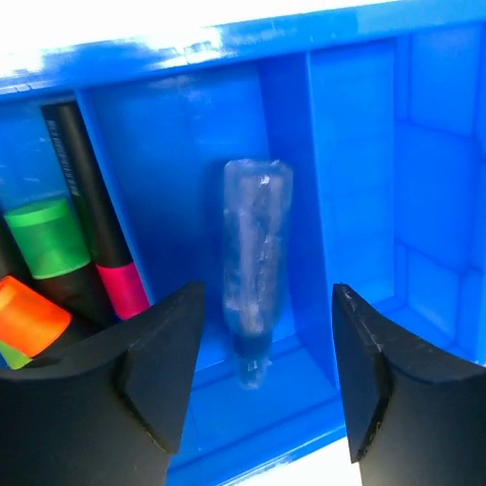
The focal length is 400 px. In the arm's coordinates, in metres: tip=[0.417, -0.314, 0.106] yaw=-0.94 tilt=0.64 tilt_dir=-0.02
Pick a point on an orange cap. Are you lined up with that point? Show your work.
Orange cap: at (10, 313)
Going straight down, the gripper lands at: (209, 224)
Offset right in the picture ≈ -0.097 m
Offset up in the picture ≈ -0.019 m
Picture right, in the arm's axes = (cos(yaw), sin(yaw)) = (cos(-0.94), sin(-0.94)) = (0.590, -0.808)
Picture up, in the arm's axes = (-sin(yaw), cos(yaw)) = (0.808, 0.590)
Move = offset right × picture right + offset up × picture up = -0.097 × (0.590, -0.808) + (-0.019) × (0.808, 0.590) = (-0.073, 0.067) m
Goal = tip + move = (0.417, -0.314) + (-0.073, 0.067) = (0.344, -0.247) m
Length of the move = √((-0.073)² + 0.067²) = 0.099 m
Lined up (within 0.02 m)? 0.099 ≥ 0.02, so no
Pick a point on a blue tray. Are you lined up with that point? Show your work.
Blue tray: at (391, 103)
Going straight down, the gripper lands at: (209, 224)
Offset right in the picture ≈ 0.112 m
Offset up in the picture ≈ 0.062 m
Picture right, in the arm's axes = (cos(yaw), sin(yaw)) = (cos(-0.94), sin(-0.94)) = (0.590, -0.808)
Picture up, in the arm's axes = (-sin(yaw), cos(yaw)) = (0.808, 0.590)
Move = offset right × picture right + offset up × picture up = 0.112 × (0.590, -0.808) + 0.062 × (0.808, 0.590) = (0.116, -0.054) m
Goal = tip + move = (0.417, -0.314) + (0.116, -0.054) = (0.533, -0.368) m
Length of the move = √(0.116² + (-0.054)²) = 0.128 m
Lined up (within 0.02 m)? 0.128 ≥ 0.02, so no
